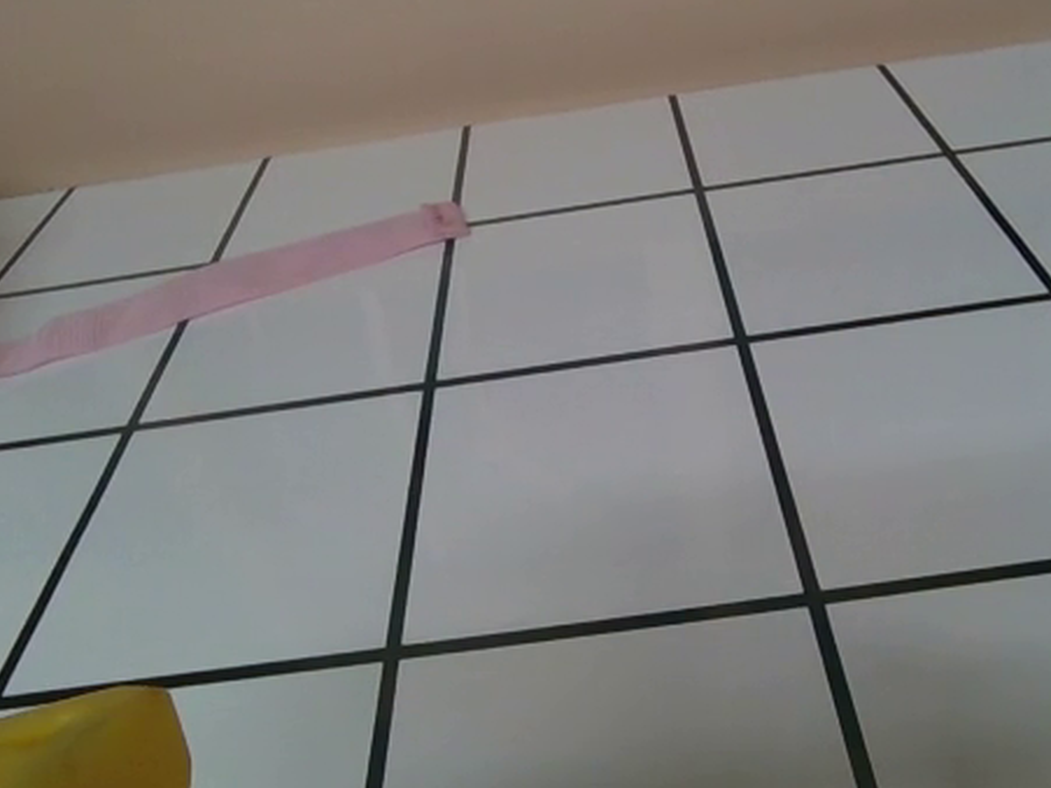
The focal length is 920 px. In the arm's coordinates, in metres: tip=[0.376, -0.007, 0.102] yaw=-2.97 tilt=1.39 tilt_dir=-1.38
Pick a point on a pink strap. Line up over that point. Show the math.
Pink strap: pixel (245, 278)
Going straight down, the gripper lands: below the picture
Gap right in the picture ≈ -0.156 m
Gap up in the picture ≈ 0.259 m
Picture right, in the arm's axes = (cos(yaw), sin(yaw)) = (cos(-2.97), sin(-2.97)) = (-0.985, -0.171)
Picture up, in the arm's axes = (-sin(yaw), cos(yaw)) = (0.171, -0.985)
Move = gap right * picture right + gap up * picture up = -0.156 * (-0.985, -0.171) + 0.259 * (0.171, -0.985) = (0.198, -0.228) m
Goal = tip + move = (0.376, -0.007) + (0.198, -0.228) = (0.574, -0.235) m
Length of the move = sqrt(0.198^2 + (-0.228)^2) = 0.302 m
Already lined up (within 0.02 m)? 0.302 >= 0.02, so no
